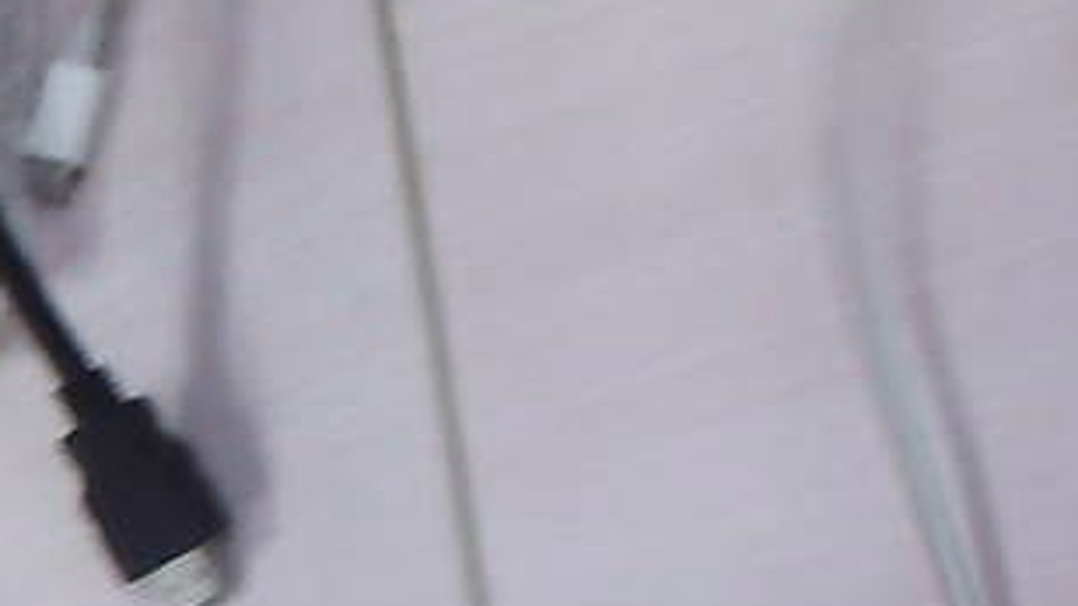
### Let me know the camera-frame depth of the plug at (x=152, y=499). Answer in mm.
281

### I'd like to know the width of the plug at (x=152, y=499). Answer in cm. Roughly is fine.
2

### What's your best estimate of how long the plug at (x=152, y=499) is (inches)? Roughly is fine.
2

